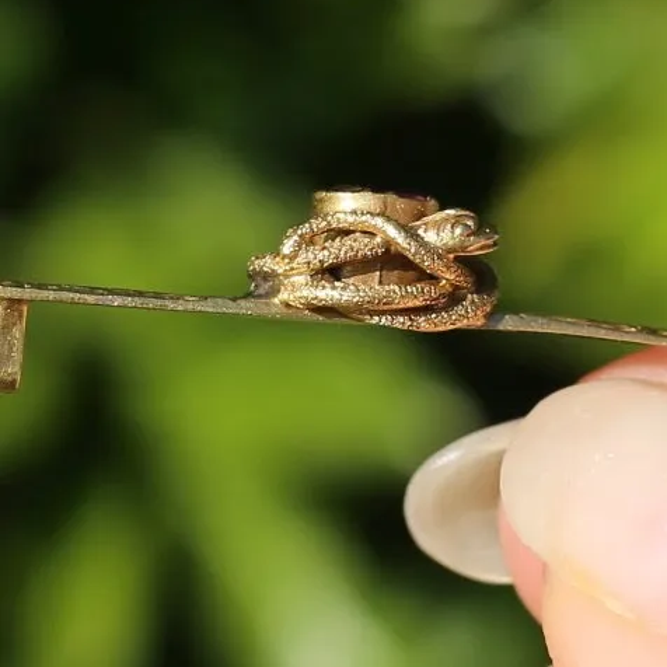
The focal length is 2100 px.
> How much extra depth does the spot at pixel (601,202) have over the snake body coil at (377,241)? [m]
0.026
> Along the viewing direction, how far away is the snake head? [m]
0.100
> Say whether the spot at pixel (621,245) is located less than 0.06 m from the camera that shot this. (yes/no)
No.
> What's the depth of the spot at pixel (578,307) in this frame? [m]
0.127
